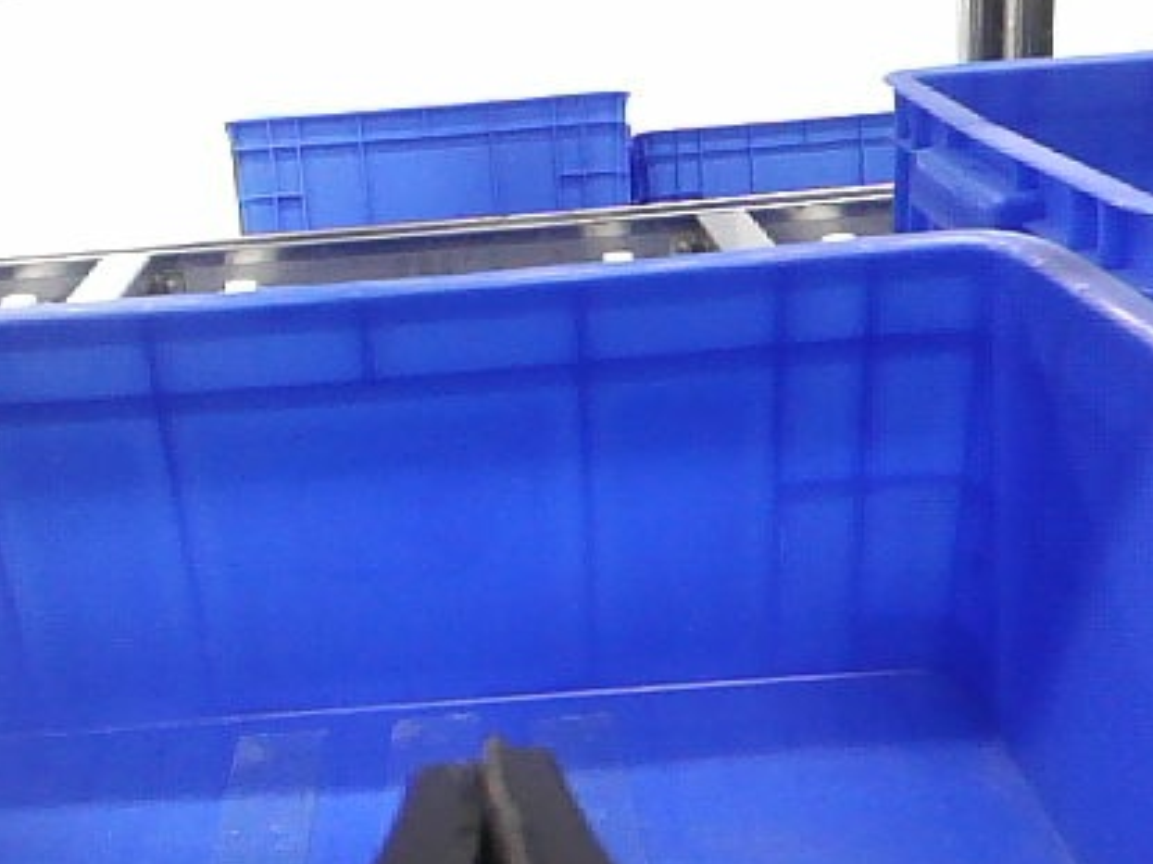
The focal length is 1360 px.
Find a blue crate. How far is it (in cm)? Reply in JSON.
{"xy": [532, 156], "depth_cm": 148.0}
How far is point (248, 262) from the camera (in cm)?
111.1
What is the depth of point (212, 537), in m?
0.468
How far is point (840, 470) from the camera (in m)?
0.465
